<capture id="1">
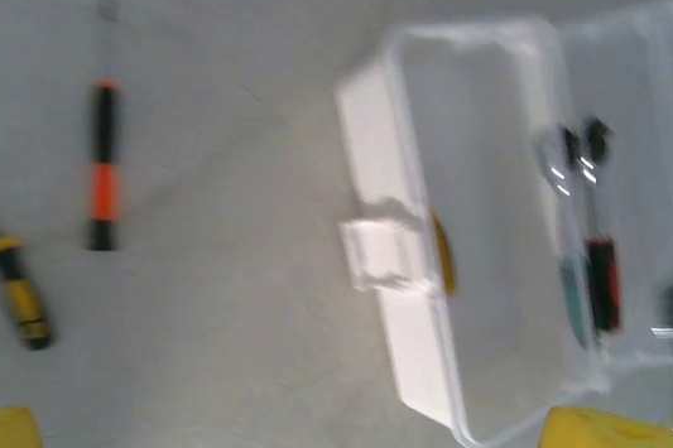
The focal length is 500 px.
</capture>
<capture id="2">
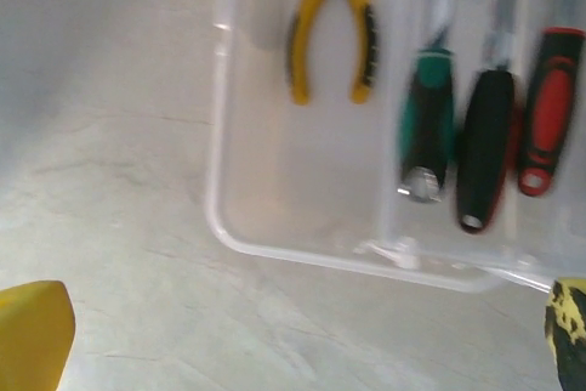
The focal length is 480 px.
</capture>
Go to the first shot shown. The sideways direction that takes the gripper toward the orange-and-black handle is left.
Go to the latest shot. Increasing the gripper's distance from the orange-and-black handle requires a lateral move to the left.
